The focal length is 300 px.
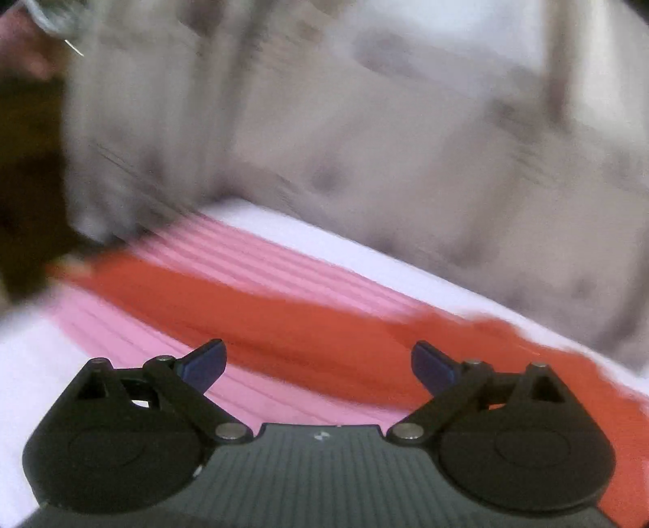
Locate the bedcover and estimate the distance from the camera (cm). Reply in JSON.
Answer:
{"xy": [259, 260], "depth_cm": 38.2}

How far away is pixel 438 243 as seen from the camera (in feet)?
1.460

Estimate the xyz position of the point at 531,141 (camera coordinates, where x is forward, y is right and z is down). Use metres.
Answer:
(0.324, 0.303, -0.188)

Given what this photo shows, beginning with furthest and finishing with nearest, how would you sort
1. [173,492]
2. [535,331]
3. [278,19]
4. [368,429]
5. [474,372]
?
1. [535,331]
2. [278,19]
3. [474,372]
4. [368,429]
5. [173,492]

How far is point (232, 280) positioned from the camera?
1.068ft

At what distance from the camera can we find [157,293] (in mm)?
265

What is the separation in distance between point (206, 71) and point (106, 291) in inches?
14.81

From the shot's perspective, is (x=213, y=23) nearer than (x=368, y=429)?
No

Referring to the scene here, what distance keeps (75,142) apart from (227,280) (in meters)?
0.637

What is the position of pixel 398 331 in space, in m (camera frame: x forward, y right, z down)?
(0.325, 0.088, 0.064)

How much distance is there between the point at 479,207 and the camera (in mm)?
398

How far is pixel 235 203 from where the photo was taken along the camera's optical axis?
0.525m

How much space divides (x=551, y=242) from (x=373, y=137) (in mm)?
327

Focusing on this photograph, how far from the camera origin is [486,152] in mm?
367

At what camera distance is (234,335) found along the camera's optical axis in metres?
0.251

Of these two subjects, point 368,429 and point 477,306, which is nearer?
point 368,429

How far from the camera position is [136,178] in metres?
0.591

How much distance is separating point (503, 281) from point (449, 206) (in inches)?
5.92
